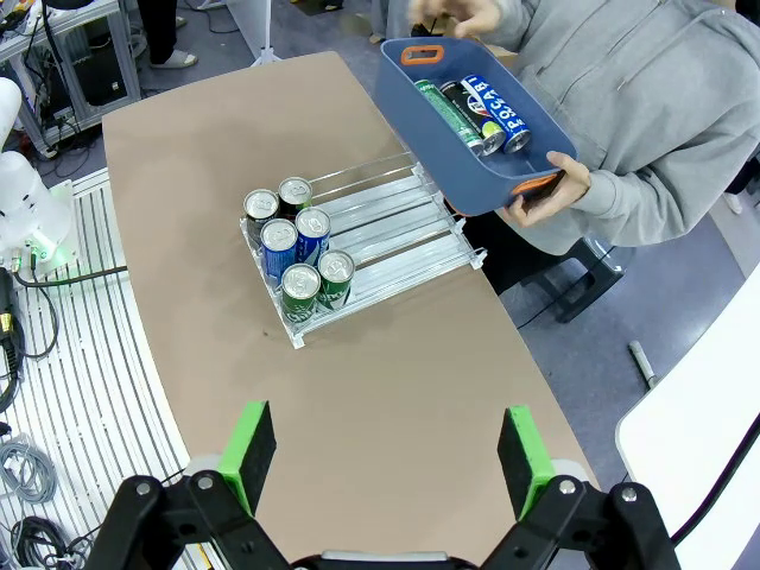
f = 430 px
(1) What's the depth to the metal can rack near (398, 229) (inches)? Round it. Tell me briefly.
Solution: I'd say 31 inches.
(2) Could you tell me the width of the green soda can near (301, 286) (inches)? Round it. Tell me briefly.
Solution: It measures about 2 inches.
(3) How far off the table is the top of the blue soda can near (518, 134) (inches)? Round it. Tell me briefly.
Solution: Its top is 11 inches up.
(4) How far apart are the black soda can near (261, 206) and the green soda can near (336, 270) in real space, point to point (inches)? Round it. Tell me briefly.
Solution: Just about 6 inches.
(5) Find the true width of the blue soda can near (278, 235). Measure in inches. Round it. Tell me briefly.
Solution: It's about 2 inches across.
